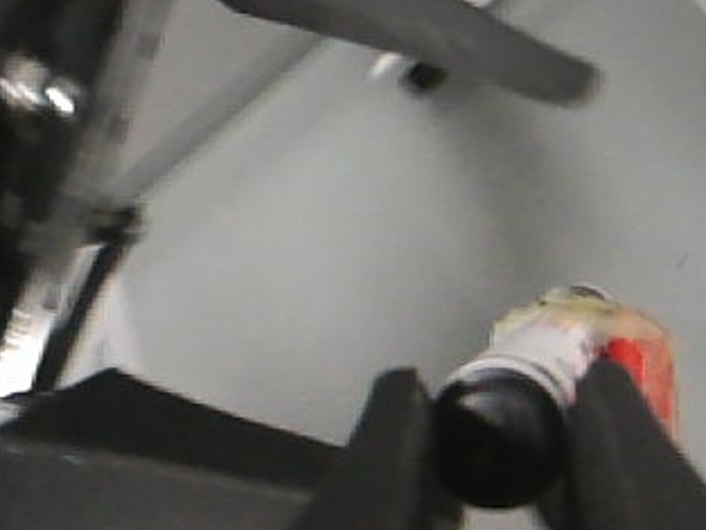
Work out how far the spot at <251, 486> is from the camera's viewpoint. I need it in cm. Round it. roughly 17 cm
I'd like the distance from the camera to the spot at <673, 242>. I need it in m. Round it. roughly 1.16 m
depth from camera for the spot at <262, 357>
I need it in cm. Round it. roughly 137 cm
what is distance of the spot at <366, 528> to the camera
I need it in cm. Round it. roughly 8 cm
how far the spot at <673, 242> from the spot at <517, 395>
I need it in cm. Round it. roughly 110 cm
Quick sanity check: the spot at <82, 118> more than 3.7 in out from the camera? yes
